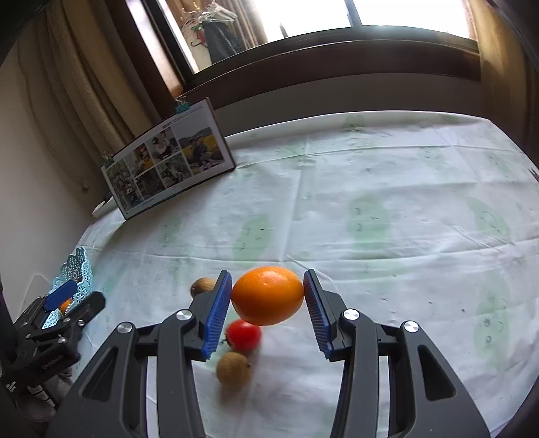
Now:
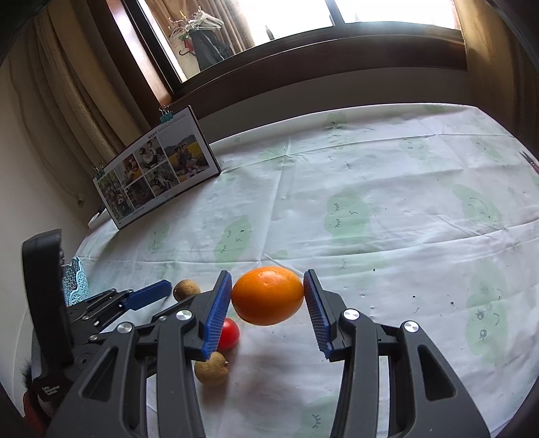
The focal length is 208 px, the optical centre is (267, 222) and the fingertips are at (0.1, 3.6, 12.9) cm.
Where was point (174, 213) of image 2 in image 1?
[186, 206]
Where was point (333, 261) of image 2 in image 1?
[356, 265]
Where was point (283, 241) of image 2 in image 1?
[305, 242]
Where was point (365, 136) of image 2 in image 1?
[384, 141]
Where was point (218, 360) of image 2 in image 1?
[241, 361]
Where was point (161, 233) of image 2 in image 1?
[173, 226]
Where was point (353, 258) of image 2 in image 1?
[375, 263]
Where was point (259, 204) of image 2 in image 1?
[279, 203]
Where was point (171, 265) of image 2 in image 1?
[185, 261]
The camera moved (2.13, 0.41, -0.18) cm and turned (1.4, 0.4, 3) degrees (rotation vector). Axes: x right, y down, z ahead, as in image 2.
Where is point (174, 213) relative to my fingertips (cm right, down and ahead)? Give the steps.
Same point in image 1: (186, 206)
Lens distortion: too large to triangulate
Depth: about 33.2 cm
Right of the camera: about -16.0 cm
Down from the camera: about -1.6 cm
From the fingertips = (right, down, depth) - fingertips = (-16.0, -1.6, 33.2) - (0.1, 3.6, 12.9) = (-16.1, -5.2, 20.3) cm
Is that point where the fingertips would close? no
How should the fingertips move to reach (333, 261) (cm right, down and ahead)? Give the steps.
Same point in image 1: (356, 265)
Lens distortion: too large to triangulate
Depth: about 16.3 cm
Right of the camera: about 5.4 cm
Down from the camera: about 3.2 cm
From the fingertips = (right, down, depth) - fingertips = (5.4, 3.2, 16.3) - (0.1, 3.6, 12.9) = (5.3, -0.4, 3.4) cm
Is that point where the fingertips would close? no
